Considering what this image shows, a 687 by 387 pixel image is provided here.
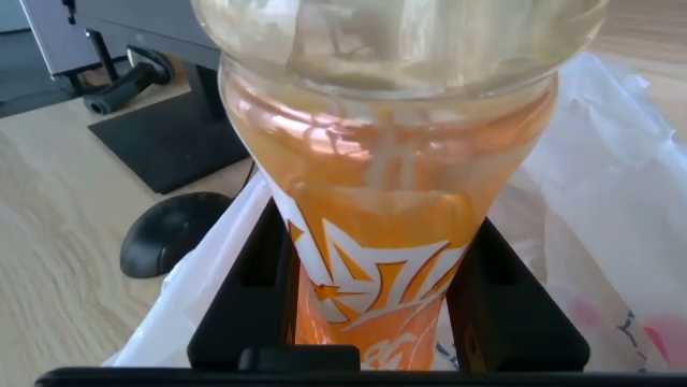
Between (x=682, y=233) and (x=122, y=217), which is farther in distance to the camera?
(x=122, y=217)

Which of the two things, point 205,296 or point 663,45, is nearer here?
point 205,296

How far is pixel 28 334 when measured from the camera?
0.212 meters

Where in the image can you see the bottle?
(392, 204)

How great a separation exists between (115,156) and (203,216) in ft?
0.683

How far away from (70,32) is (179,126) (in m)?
0.648

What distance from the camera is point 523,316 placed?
0.071 metres

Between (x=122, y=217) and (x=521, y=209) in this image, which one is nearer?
(x=521, y=209)

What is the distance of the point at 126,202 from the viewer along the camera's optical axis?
12.52 inches

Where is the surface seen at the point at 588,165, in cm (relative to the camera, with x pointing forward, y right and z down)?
(16.0, 11.4, -1.5)

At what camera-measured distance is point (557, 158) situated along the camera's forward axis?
0.170 meters

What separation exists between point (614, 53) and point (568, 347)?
0.332 metres

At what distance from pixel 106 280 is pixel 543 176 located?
0.284 metres

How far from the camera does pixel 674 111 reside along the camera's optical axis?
28.8cm

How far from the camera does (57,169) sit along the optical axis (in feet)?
1.250

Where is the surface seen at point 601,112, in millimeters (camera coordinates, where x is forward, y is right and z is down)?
(143, 108, -35)

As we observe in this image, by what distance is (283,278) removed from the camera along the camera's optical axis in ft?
0.268

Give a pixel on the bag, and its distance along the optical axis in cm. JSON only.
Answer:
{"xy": [601, 215], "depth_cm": 16.6}

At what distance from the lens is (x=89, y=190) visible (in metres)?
0.339
